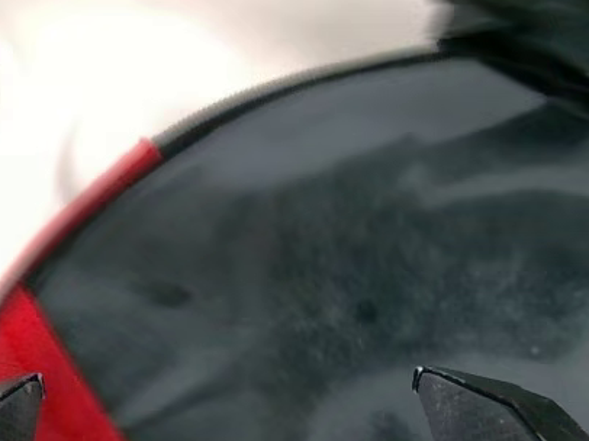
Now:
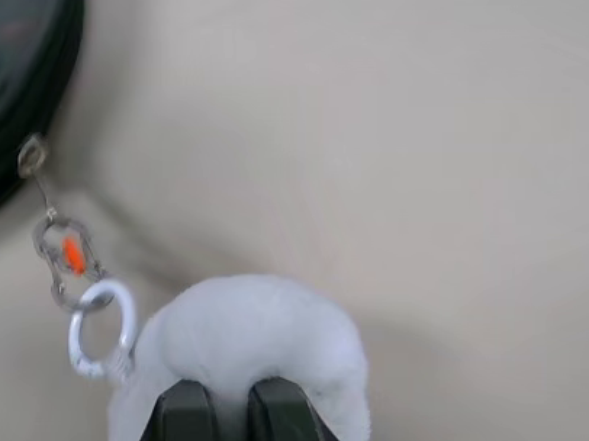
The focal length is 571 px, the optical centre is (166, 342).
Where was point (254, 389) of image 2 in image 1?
on the gripper
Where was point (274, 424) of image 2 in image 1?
on the gripper
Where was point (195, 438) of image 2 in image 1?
on the gripper
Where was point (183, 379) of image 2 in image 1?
moved
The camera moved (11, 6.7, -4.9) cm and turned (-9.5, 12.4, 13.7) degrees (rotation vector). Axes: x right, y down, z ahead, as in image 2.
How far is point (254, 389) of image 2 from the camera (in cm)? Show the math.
In image 1: it moves with the camera, so can't triangulate
Depth by eye ≈ 8.4 cm
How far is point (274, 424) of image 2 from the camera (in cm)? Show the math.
In image 1: it moves with the camera, so can't triangulate
Depth by eye ≈ 7.5 cm
